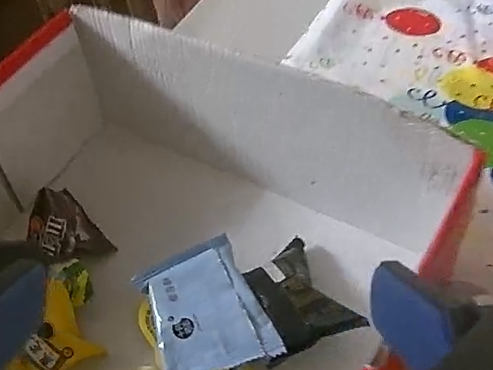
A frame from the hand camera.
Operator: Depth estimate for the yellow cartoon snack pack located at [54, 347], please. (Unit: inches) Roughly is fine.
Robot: Around 12 in
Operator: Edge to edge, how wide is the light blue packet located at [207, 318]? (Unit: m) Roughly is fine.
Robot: Around 0.05 m
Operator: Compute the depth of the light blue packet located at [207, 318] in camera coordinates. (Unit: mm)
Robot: Around 290 mm
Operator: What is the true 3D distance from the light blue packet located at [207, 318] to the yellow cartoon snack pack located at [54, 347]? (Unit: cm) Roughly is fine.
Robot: Around 9 cm
